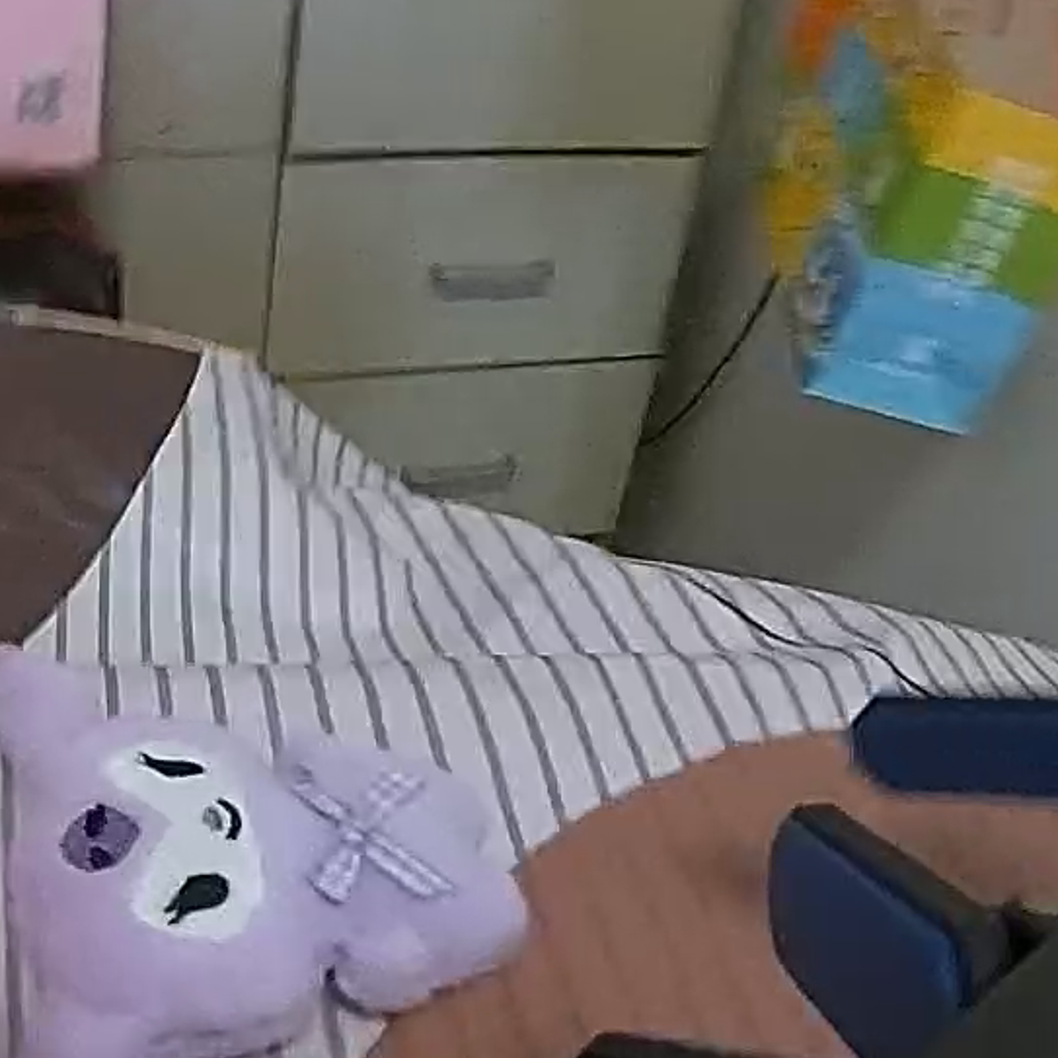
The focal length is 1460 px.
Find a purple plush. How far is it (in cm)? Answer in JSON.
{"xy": [189, 885], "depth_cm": 25.2}
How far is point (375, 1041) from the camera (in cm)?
26.8
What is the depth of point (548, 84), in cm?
102.7
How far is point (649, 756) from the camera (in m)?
0.342
